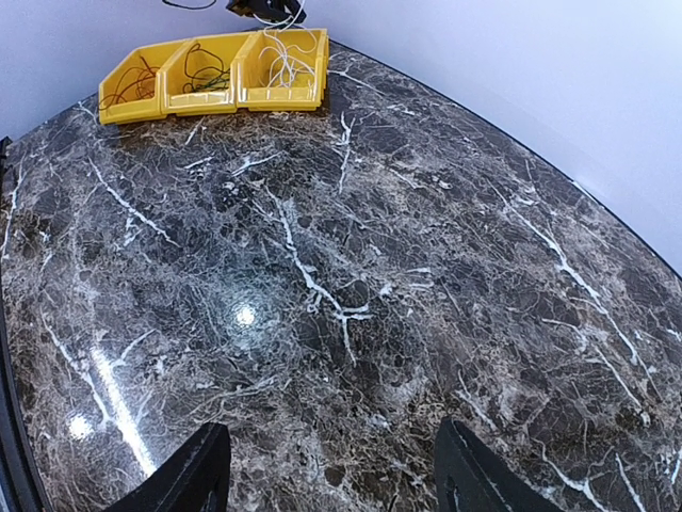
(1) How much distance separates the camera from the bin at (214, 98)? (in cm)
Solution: approximately 47.3 cm
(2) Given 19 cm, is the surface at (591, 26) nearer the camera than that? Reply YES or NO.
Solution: NO
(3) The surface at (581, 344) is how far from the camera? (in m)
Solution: approximately 0.295 m
